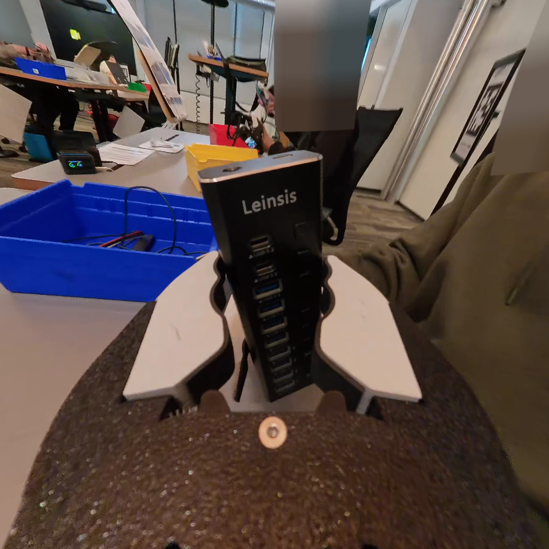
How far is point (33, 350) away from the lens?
0.273 metres

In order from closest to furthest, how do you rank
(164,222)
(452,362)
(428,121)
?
1. (452,362)
2. (164,222)
3. (428,121)

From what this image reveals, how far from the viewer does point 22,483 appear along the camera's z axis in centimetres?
18.8

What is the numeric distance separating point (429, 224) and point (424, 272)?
84 millimetres

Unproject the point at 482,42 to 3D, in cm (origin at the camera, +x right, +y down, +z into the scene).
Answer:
(231.9, -259.3, 257.1)

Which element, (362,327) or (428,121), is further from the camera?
(428,121)

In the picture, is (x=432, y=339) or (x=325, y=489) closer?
(x=325, y=489)

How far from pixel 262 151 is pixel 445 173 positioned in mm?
2989

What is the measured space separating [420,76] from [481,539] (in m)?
4.566

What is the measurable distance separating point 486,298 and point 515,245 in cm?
6.3

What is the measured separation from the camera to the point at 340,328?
79 mm

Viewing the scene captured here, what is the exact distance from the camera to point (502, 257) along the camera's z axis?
10.16 inches

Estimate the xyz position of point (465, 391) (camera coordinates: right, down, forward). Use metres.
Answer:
(0.050, 0.031, 0.061)

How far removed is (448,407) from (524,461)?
0.842 feet

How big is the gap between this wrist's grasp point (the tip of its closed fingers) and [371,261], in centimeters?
28.0

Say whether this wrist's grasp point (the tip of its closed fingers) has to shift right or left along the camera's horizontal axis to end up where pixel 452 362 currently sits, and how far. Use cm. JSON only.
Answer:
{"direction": "right", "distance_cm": 20.6}

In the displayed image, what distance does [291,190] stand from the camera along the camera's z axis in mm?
99

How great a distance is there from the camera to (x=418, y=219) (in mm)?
3327

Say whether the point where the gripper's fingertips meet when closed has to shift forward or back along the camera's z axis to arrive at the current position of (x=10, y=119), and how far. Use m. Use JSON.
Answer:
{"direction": "forward", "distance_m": 2.113}

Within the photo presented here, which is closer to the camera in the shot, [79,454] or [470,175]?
[79,454]

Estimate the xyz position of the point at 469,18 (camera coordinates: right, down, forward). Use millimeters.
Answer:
(2175, -2858, 2571)

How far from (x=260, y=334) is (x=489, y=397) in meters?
0.258

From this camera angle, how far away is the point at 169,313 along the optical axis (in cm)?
8.4

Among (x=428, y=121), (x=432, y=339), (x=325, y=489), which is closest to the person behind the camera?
(x=325, y=489)

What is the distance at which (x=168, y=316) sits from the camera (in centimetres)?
8.3

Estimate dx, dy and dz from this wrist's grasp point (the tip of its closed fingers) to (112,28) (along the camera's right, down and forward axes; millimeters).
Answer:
(-3371, -5096, 4643)

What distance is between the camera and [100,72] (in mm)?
3034
